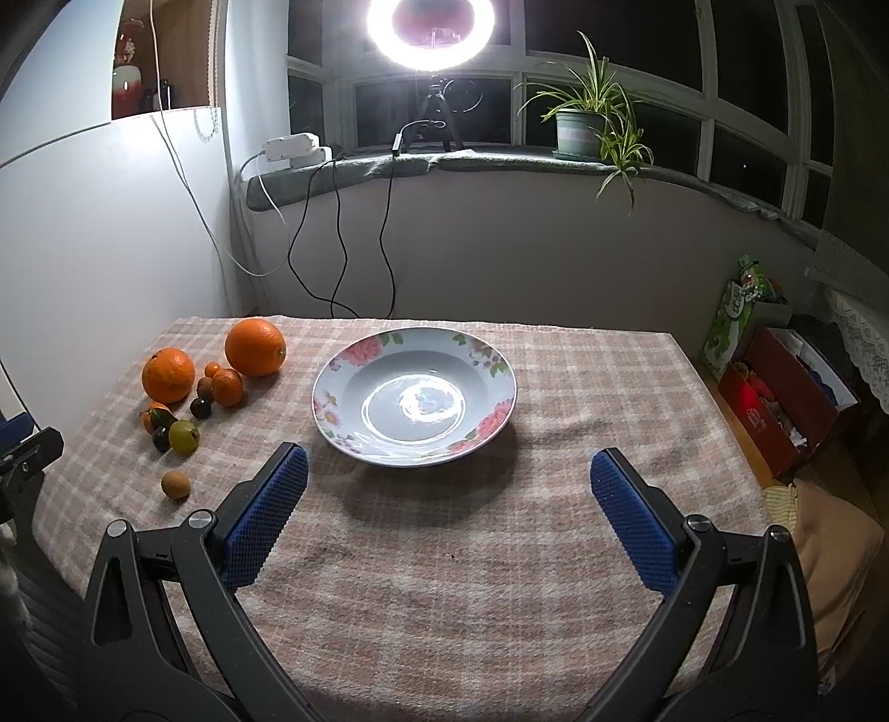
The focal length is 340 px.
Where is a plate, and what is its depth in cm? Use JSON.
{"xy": [334, 367], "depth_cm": 31.8}
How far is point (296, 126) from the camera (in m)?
0.948
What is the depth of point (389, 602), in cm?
16.8
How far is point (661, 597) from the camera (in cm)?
15.0
